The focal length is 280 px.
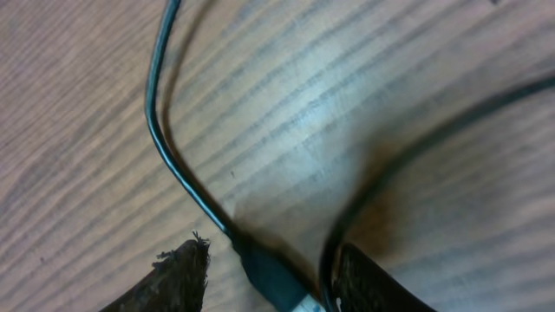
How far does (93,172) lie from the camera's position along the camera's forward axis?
0.460 ft

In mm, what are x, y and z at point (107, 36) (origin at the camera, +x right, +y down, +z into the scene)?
(-80, -57, 134)

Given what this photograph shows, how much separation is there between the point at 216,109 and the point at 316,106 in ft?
0.140

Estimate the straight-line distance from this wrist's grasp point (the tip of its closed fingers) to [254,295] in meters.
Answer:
0.036

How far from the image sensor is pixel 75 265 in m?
0.147

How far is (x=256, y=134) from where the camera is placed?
0.115 m

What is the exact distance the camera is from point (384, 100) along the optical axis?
10.1 centimetres

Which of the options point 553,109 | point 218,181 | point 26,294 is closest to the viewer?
point 553,109

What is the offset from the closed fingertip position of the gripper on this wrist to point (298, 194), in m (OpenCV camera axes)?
(0.010, -0.019, 0.017)

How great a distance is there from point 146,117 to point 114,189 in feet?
0.132

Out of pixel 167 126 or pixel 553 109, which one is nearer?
pixel 553 109

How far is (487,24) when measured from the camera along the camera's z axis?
0.091 m

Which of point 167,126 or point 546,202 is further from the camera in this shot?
point 167,126

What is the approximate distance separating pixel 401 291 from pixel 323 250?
1.93 inches

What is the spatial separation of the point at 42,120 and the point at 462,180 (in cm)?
19.7

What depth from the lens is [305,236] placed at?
0.112 metres

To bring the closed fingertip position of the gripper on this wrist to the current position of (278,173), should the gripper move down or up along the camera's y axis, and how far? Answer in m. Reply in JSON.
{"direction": "up", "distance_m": 0.027}

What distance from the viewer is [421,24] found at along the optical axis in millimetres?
96

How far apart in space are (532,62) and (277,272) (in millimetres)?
114

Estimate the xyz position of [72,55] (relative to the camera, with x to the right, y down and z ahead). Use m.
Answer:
(-0.102, -0.050, 0.140)

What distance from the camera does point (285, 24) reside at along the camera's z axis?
0.358 ft

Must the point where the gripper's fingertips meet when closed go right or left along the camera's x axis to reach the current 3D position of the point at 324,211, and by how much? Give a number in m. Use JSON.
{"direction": "right", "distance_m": 0.019}

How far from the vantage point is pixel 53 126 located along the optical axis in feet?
0.480

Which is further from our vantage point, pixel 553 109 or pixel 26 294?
pixel 26 294

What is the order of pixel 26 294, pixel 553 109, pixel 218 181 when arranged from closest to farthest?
1. pixel 553 109
2. pixel 218 181
3. pixel 26 294

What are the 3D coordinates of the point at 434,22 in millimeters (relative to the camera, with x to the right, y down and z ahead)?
(54, -45, 95)

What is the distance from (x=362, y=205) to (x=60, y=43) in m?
0.165
